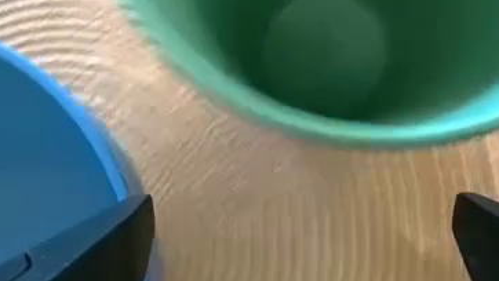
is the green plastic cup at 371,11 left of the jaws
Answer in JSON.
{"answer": false}
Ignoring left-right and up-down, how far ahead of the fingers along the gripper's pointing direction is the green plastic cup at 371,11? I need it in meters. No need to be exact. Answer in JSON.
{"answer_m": 0.10}
